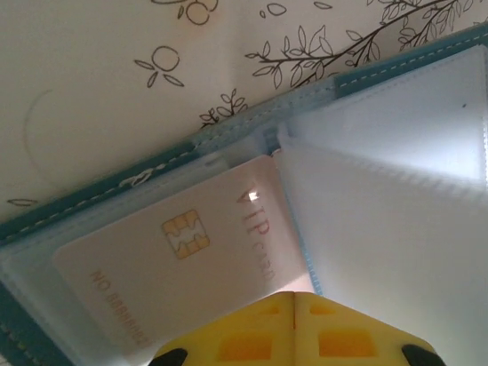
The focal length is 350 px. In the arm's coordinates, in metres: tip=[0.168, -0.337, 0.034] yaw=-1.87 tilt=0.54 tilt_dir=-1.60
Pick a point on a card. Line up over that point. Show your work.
Card: at (179, 253)
Spot straight below the gripper: (270, 282)
Offset right in the image ≈ -0.025 m
Offset up in the image ≈ 0.017 m
Image right, in the arm's axes = (cos(yaw), sin(yaw)) = (cos(-1.87), sin(-1.87)) = (-0.295, -0.956)
Image up, in the arm's axes = (-sin(yaw), cos(yaw)) = (0.956, -0.295)
Move = offset right × image right + offset up × image up = -0.025 × (-0.295, -0.956) + 0.017 × (0.956, -0.295) = (0.024, 0.019) m
Target = tip + move = (0.168, -0.337) + (0.024, 0.019) = (0.192, -0.318) m
Distance to move = √(0.024² + 0.019²) = 0.031 m
Lined up before moving (within 0.02 m)? 0.031 ≥ 0.02, so no
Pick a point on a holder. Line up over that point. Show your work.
Holder: at (428, 50)
Spot straight below the gripper: (270, 282)
Offset right in the image ≈ 0.062 m
Offset up in the image ≈ 0.067 m
Image right, in the arm's axes = (cos(yaw), sin(yaw)) = (cos(-1.87), sin(-1.87)) = (-0.295, -0.956)
Image up, in the arm's axes = (-sin(yaw), cos(yaw)) = (0.956, -0.295)
Move = offset right × image right + offset up × image up = 0.062 × (-0.295, -0.956) + 0.067 × (0.956, -0.295) = (0.046, -0.079) m
Target = tip + move = (0.168, -0.337) + (0.046, -0.079) = (0.214, -0.416) m
Distance to move = √(0.046² + (-0.079)²) = 0.091 m
Lined up before moving (within 0.02 m)? 0.091 ≥ 0.02, so no
